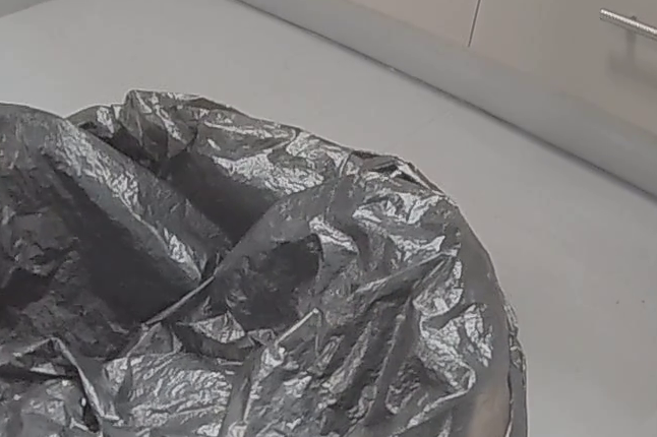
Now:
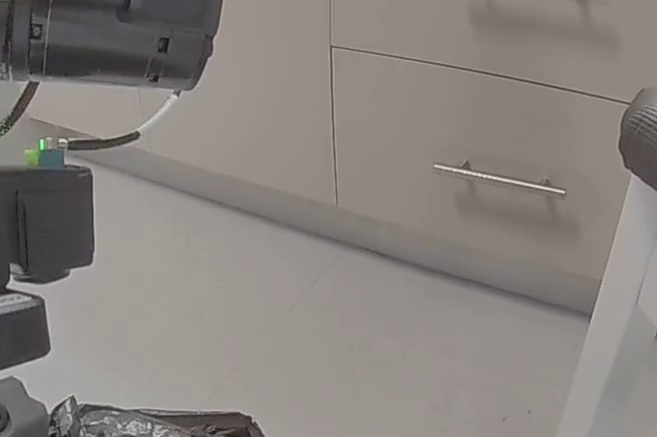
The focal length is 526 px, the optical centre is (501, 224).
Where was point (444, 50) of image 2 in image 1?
out of view
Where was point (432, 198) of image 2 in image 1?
[582, 53]
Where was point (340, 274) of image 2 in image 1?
[449, 126]
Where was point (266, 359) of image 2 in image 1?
hidden
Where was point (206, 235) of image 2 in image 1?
[308, 63]
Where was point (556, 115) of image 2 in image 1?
out of view
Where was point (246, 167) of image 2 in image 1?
out of view
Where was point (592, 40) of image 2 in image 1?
out of view
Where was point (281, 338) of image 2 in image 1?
hidden
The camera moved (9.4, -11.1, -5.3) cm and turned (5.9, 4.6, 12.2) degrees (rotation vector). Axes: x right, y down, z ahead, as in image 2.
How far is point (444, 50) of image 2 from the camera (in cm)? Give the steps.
Same point in image 1: out of view, so can't triangulate
Depth ~ 54.6 cm
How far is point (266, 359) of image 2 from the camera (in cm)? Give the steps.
Same point in image 1: hidden, so can't triangulate
Depth ~ 60.8 cm
